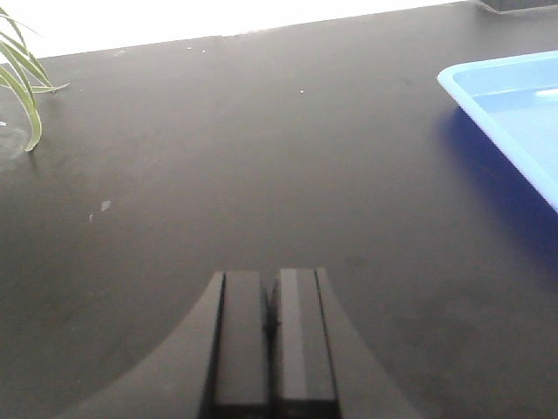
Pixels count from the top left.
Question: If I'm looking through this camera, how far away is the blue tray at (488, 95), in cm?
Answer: around 45.1cm

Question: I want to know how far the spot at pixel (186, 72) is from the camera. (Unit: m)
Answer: around 0.638m

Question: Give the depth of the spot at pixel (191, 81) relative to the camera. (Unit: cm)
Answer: around 60.5cm

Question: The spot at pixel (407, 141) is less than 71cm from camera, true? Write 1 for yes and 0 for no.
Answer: 1

